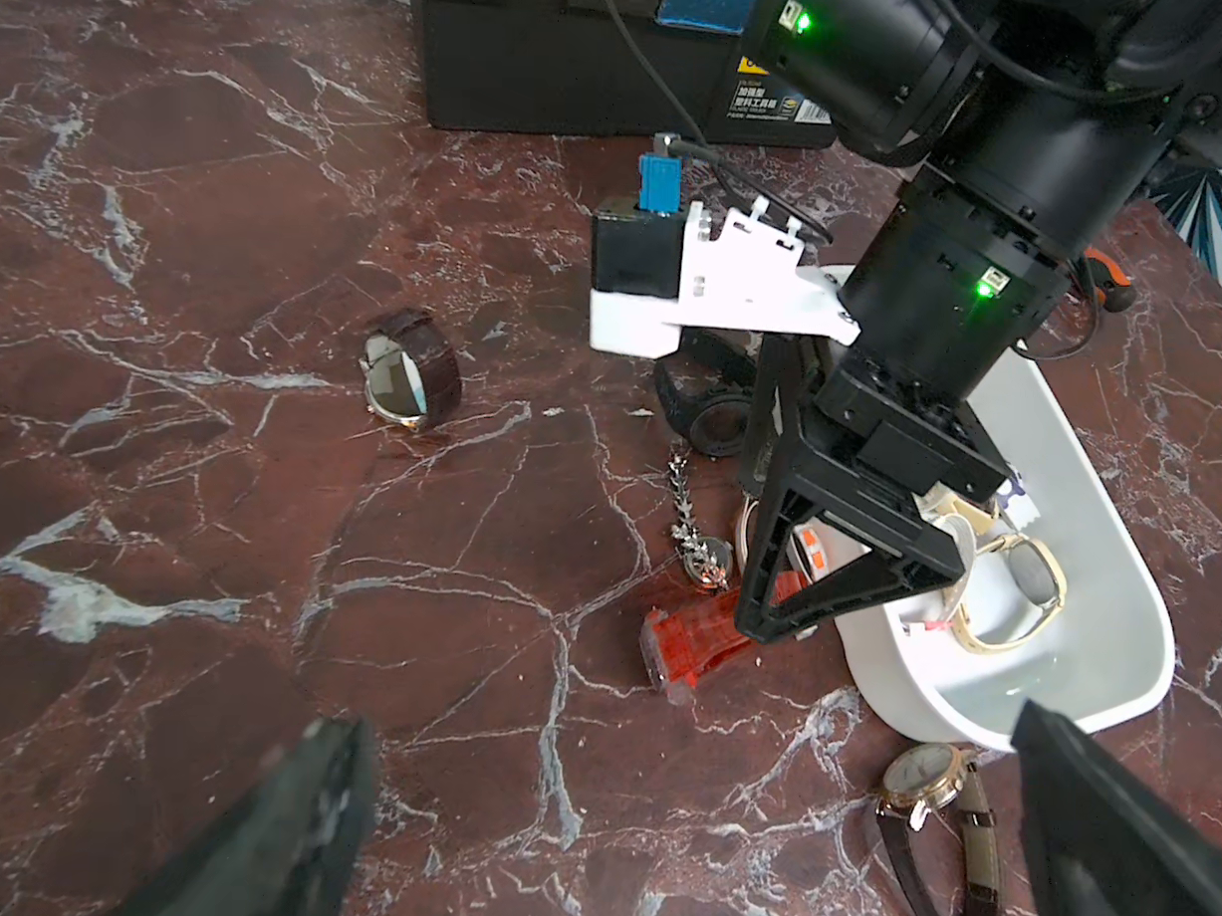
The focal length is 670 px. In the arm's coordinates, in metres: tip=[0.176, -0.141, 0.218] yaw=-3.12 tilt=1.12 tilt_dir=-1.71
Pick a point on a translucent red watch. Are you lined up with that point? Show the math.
Translucent red watch: at (694, 644)
Going straight down, the gripper lands at: (509, 830)
Gap right in the image: about 0.062 m
Gap up in the image: about 0.061 m
Image right, in the arm's axes = (cos(yaw), sin(yaw)) = (cos(-3.12), sin(-3.12)) = (-1.000, -0.022)
Image up, in the arm's axes = (-sin(yaw), cos(yaw)) = (0.022, -1.000)
Move = gap right * image right + gap up * image up = 0.062 * (-1.000, -0.022) + 0.061 * (0.022, -1.000) = (-0.061, -0.062) m
New position = tip + move = (0.176, -0.141) + (-0.061, -0.062) = (0.115, -0.203) m
Distance to move = sqrt((-0.061)^2 + (-0.062)^2) = 0.087 m
Lined up (within 0.02 m)? 0.087 >= 0.02, so no
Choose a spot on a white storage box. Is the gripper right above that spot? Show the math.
White storage box: at (1113, 536)
Going straight down, the gripper lands at: (509, 830)
Gap right in the image: about 0.293 m
Gap up in the image: about 0.127 m
Image right, in the arm's axes = (cos(yaw), sin(yaw)) = (cos(-3.12), sin(-3.12)) = (-1.000, -0.022)
Image up, in the arm's axes = (-sin(yaw), cos(yaw)) = (0.022, -1.000)
Move = gap right * image right + gap up * image up = 0.293 * (-1.000, -0.022) + 0.127 * (0.022, -1.000) = (-0.290, -0.133) m
New position = tip + move = (0.176, -0.141) + (-0.290, -0.133) = (-0.114, -0.274) m
Distance to move = sqrt((-0.290)^2 + (-0.133)^2) = 0.319 m
Lined up (within 0.02 m)? 0.319 >= 0.02, so no
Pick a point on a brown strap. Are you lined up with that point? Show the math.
Brown strap: at (925, 789)
Going straight down, the gripper lands at: (509, 830)
Gap right in the image: about 0.169 m
Gap up in the image: about 0.015 m
Image right, in the arm's axes = (cos(yaw), sin(yaw)) = (cos(-3.12), sin(-3.12)) = (-1.000, -0.022)
Image up, in the arm's axes = (-sin(yaw), cos(yaw)) = (0.022, -1.000)
Move = gap right * image right + gap up * image up = 0.169 * (-1.000, -0.022) + 0.015 * (0.022, -1.000) = (-0.169, -0.019) m
New position = tip + move = (0.176, -0.141) + (-0.169, -0.019) = (0.007, -0.160) m
Distance to move = sqrt((-0.169)^2 + (-0.019)^2) = 0.170 m
Lined up (within 0.02 m)? 0.170 >= 0.02, so no
